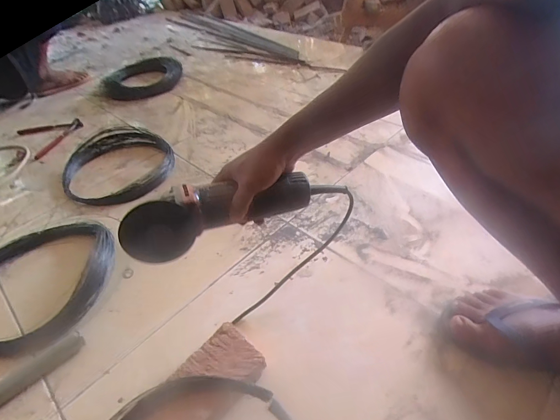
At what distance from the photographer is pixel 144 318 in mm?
571

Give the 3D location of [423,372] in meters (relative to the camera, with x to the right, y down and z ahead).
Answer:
(0.204, 0.230, 0.478)

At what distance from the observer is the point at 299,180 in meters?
0.481

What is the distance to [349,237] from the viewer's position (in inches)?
25.88

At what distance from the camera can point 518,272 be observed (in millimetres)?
568

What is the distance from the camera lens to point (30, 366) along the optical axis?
20.24 inches

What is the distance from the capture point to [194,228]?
431mm

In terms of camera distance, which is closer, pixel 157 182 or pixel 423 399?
pixel 423 399

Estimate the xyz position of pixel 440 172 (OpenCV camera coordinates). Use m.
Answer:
(0.192, -0.045, 0.405)

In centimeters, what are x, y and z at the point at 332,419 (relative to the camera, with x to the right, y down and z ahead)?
(6.9, 27.7, 44.6)

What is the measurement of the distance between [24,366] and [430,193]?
79.4 cm

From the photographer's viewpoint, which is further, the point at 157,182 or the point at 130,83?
the point at 130,83

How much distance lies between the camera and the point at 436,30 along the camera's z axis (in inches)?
12.42

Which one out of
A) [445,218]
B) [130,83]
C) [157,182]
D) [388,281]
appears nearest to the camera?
[388,281]

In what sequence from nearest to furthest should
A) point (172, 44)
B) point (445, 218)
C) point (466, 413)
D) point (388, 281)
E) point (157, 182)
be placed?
point (466, 413) < point (388, 281) < point (445, 218) < point (157, 182) < point (172, 44)

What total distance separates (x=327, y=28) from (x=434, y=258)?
115.9 centimetres

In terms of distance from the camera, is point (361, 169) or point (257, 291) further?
point (361, 169)

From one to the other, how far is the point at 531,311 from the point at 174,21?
4.586 feet

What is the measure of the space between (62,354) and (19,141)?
0.721m

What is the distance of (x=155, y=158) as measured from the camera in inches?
33.89

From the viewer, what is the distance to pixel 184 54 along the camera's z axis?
1164mm

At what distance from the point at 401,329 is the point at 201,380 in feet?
1.009

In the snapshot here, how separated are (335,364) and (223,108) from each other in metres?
0.761
